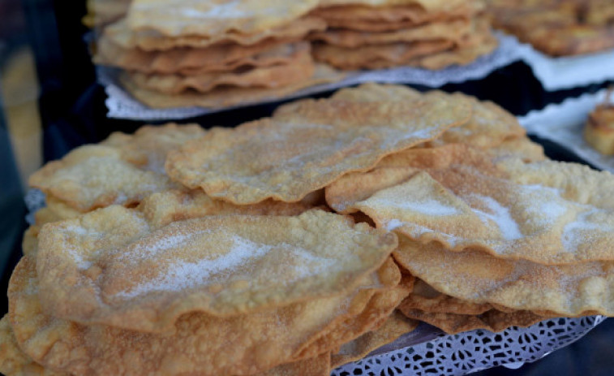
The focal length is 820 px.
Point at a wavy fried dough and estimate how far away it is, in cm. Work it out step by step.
Pixel: (198, 264)
Edges: (40, 274), (390, 252)
Size in the image = sqrt((390 - 40)^2 + (274 - 252)^2) = 351 px
True size ≈ 17.8 cm
Distance = focal length * true size / size in the image = 820 * 17.8 / 351 = 41.6 cm
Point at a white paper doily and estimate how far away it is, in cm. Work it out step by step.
Pixel: (395, 75)
Edges: (106, 104), (521, 55)
Size in the image = sqrt((521 - 106)^2 + (104 - 55)^2) = 418 px
True size ≈ 36.3 cm
Distance = focal length * true size / size in the image = 820 * 36.3 / 418 = 71.2 cm
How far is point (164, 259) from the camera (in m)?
0.425
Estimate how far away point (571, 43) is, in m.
0.787
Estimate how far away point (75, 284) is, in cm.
40.6
